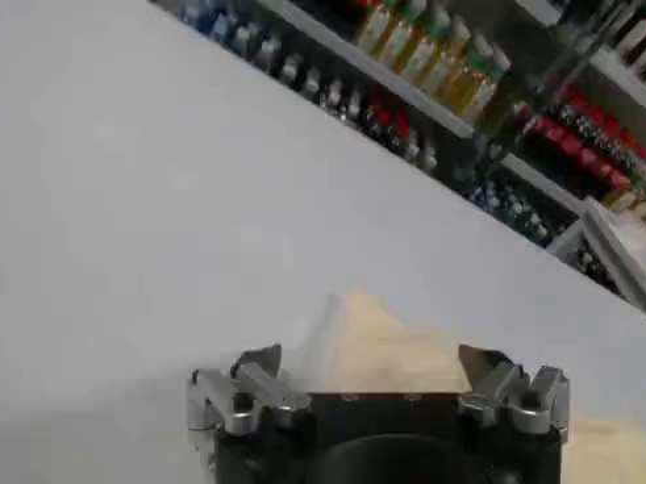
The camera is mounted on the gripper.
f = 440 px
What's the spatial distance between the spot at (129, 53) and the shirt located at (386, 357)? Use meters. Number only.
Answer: 0.34
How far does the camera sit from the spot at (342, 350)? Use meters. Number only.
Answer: 0.27
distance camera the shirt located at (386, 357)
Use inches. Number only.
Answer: 11
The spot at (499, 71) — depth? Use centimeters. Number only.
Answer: 119
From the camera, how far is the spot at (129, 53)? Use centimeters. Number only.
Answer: 39
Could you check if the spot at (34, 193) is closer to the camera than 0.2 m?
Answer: No.
